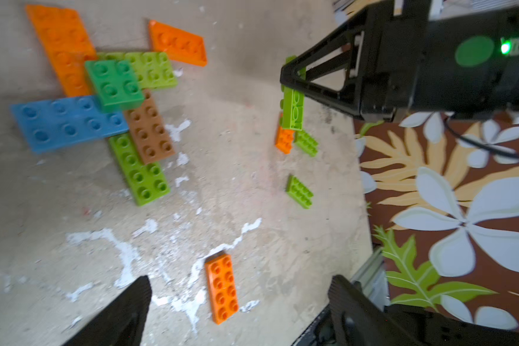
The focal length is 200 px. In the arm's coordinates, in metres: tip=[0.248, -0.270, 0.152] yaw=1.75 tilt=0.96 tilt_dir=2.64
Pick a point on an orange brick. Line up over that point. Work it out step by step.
Orange brick: at (183, 45)
Spot straight below the gripper: (149, 254)
Offset right in the image ~ 0.011 m
Offset up in the image ~ 0.218 m
Image right, in the arm's axes = (cos(yaw), sin(yaw)) = (cos(1.75), sin(1.75)) = (-0.178, 0.984)
Image up, in the arm's axes = (-sin(yaw), cos(yaw)) = (-0.984, -0.178)
Move = offset right * image right + offset up * image up = 0.011 * (-0.178, 0.984) + 0.218 * (-0.984, -0.178) = (-0.216, -0.028) m
New position = tip + move = (0.248, -0.270) + (-0.216, -0.028) = (0.032, -0.298) m
Distance to move = sqrt((-0.216)**2 + (-0.028)**2) = 0.218 m
Lined up to begin with (within 0.02 m)? 0.218 >= 0.02, so no
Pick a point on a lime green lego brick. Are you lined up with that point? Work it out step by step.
Lime green lego brick: at (145, 178)
Spot straight below the gripper: (149, 254)
Offset right in the image ~ -0.014 m
Offset up in the image ~ 0.067 m
Image right, in the arm's axes = (cos(yaw), sin(yaw)) = (cos(1.75), sin(1.75)) = (-0.178, 0.984)
Image up, in the arm's axes = (-sin(yaw), cos(yaw)) = (-0.984, -0.178)
Move = offset right * image right + offset up * image up = -0.014 * (-0.178, 0.984) + 0.067 * (-0.984, -0.178) = (-0.063, -0.026) m
New position = tip + move = (0.248, -0.270) + (-0.063, -0.026) = (0.185, -0.296) m
Distance to move = sqrt((-0.063)**2 + (-0.026)**2) = 0.068 m
Lined up (within 0.02 m)? 0.068 >= 0.02, so no
